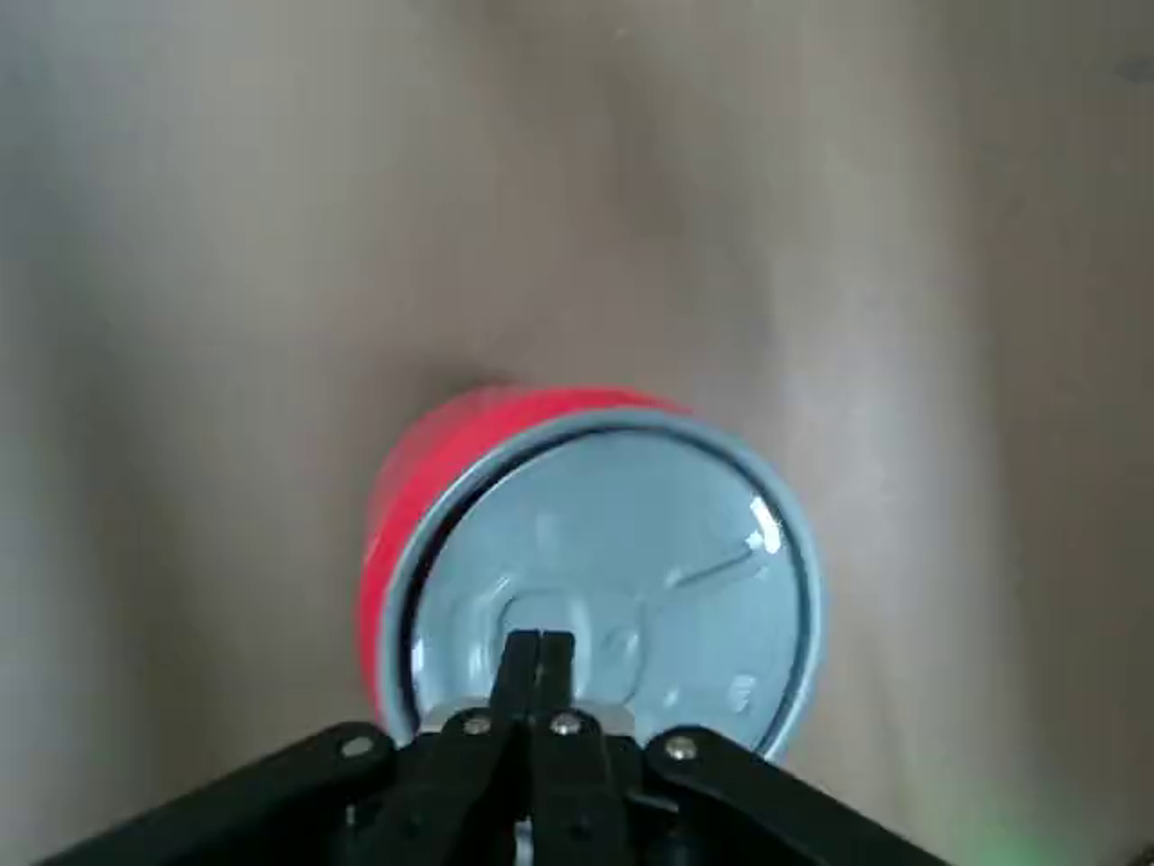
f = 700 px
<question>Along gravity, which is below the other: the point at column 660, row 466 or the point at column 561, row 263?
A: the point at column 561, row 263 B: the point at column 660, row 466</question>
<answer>A: the point at column 561, row 263</answer>
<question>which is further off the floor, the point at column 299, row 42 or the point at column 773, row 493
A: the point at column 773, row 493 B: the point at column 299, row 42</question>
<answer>A: the point at column 773, row 493</answer>
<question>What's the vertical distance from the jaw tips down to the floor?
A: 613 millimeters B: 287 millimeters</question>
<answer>B: 287 millimeters</answer>
